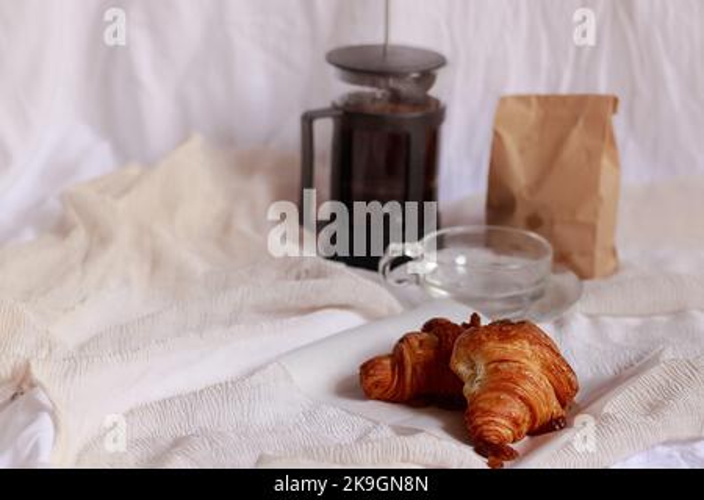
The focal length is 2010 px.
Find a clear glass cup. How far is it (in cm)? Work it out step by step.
Location: (474, 267)
Opposite edges: (380, 261), (549, 272)
Size in the image = sqrt((549 - 380)**2 + (272 - 261)**2) = 169 px
Actual size ~ 14.3 cm
Distance = focal length * actual size / size in the image = 2010 * 14.3 / 169 = 170.1 cm
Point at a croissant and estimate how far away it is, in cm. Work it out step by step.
Location: (510, 386)
Opposite edges: (510, 322), (512, 458)
Size in the image = sqrt((512 - 510)**2 + (458 - 322)**2) = 136 px
Actual size ~ 9.7 cm
Distance = focal length * actual size / size in the image = 2010 * 9.7 / 136 = 143.4 cm
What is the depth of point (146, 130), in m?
1.94
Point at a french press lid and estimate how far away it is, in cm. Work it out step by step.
Location: (388, 67)
Opposite edges: (326, 58), (434, 74)
Size in the image = sqrt((434 - 326)**2 + (74 - 58)**2) = 109 px
Actual size ~ 9.4 cm
Distance = focal length * actual size / size in the image = 2010 * 9.4 / 109 = 173.3 cm
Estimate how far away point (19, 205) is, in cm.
184.5
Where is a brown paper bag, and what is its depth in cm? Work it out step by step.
Location: (559, 175)
Opposite edges: (534, 96), (589, 277)
Size in the image = sqrt((589 - 534)**2 + (277 - 96)**2) = 189 px
Actual size ~ 16.5 cm
Distance = focal length * actual size / size in the image = 2010 * 16.5 / 189 = 175.5 cm
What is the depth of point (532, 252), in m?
1.71
